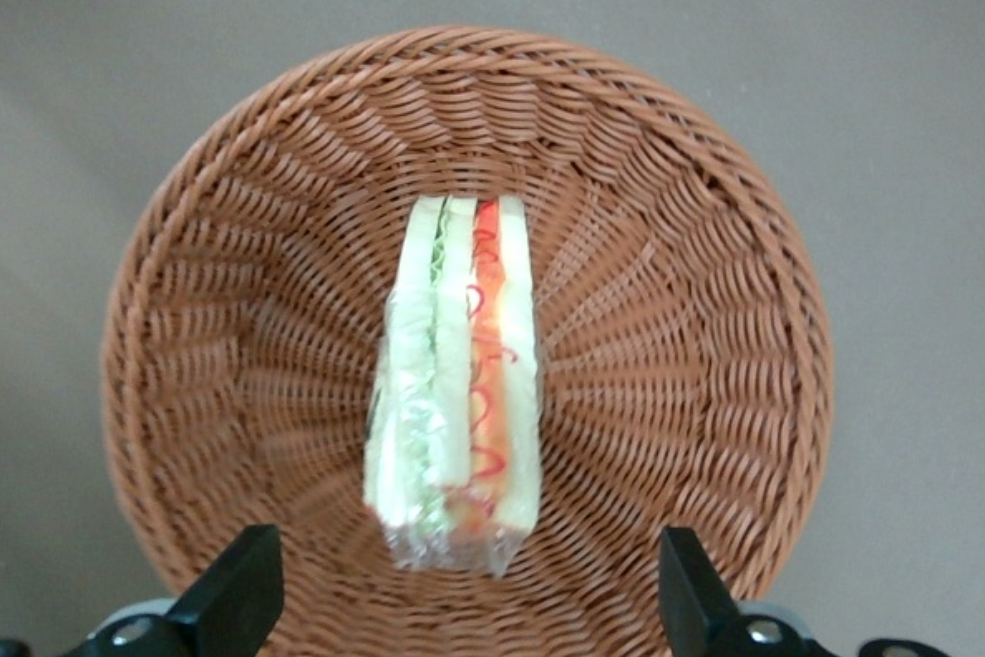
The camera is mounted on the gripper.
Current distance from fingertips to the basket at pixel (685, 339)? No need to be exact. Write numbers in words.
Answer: One hundred sixty-nine millimetres.
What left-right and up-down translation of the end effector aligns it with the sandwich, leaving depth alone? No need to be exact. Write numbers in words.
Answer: Left by ten millimetres; up by twenty-seven millimetres.
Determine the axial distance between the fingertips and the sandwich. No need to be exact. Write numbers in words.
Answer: Fifty-six millimetres.
